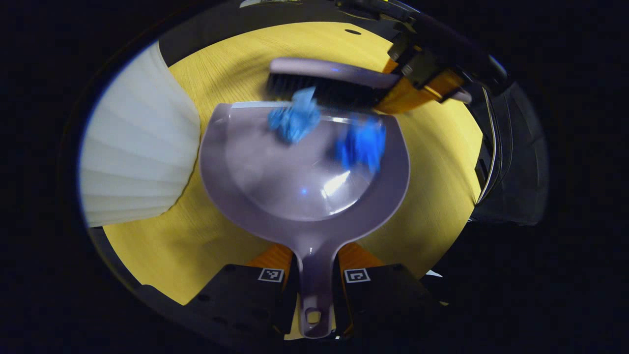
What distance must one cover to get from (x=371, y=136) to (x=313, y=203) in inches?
4.00

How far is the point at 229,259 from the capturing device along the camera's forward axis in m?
0.15

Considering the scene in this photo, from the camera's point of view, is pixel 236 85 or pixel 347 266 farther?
pixel 236 85

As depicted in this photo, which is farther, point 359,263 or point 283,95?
point 283,95

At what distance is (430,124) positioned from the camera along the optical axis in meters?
0.21

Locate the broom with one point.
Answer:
[324, 81]

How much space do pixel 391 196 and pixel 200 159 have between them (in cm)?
18.2

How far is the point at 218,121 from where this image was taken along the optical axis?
0.14 m

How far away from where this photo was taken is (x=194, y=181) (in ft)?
0.51

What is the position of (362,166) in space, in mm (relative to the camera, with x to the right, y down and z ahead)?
(53, -17, 163)

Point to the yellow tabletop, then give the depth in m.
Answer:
(432, 197), 0.190 m

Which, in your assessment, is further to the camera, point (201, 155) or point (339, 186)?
point (339, 186)

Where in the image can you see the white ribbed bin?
(132, 142)

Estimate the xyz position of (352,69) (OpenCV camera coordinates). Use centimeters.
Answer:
(3.8, -12.6, 11.6)

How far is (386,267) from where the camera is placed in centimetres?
7.3

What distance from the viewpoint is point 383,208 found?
0.443ft

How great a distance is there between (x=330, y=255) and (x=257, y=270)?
5.5 cm

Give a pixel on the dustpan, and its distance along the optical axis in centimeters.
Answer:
(304, 177), 15.8 centimeters

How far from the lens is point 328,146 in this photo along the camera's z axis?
0.16m

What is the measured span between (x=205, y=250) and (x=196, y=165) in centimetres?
12.4

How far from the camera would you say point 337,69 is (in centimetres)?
11.7
